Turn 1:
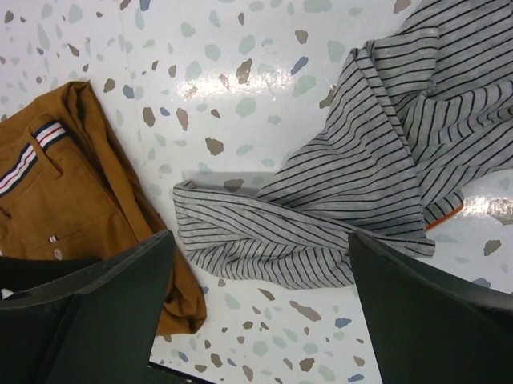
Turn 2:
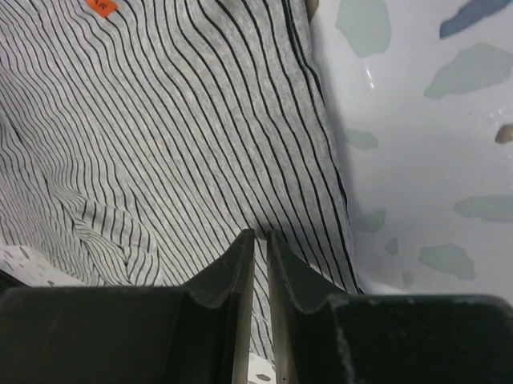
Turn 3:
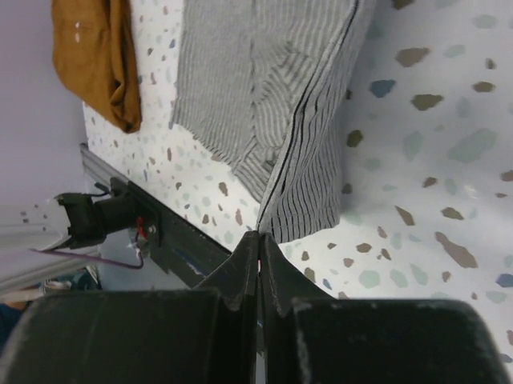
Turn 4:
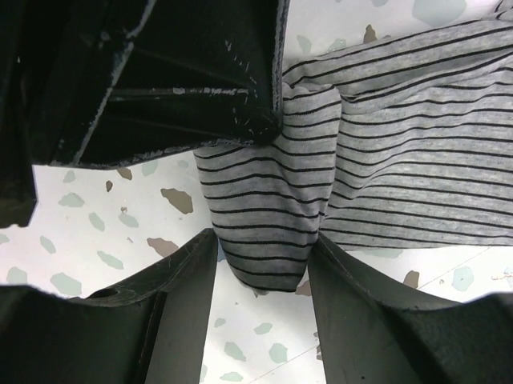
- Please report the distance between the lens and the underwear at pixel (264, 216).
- Looking through the camera, the underwear at pixel (264, 216) is about 12.6 centimetres away.
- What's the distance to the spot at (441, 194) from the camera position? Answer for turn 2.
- The spot at (441, 194) lies at roughly 10.4 centimetres from the camera.
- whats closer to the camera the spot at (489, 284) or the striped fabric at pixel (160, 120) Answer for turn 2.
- Of the spot at (489, 284) and the striped fabric at pixel (160, 120), nearest the camera position is the spot at (489, 284).
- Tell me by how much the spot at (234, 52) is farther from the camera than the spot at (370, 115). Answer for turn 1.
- The distance from the camera to the spot at (234, 52) exceeds that to the spot at (370, 115) by 5.6 centimetres.
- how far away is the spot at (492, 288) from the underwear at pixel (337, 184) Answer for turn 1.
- In the real scene, the underwear at pixel (337, 184) and the spot at (492, 288) are separated by 13.1 centimetres, point to point.
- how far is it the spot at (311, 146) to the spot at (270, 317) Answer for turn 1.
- Going straight from the spot at (311, 146) to the spot at (270, 317) covers 17.7 centimetres.
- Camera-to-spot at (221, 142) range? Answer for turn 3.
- The depth of the spot at (221, 142) is 36.4 centimetres.
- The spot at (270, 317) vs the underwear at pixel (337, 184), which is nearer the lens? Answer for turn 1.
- Measured from the camera, the closer of the spot at (270, 317) and the underwear at pixel (337, 184) is the underwear at pixel (337, 184).
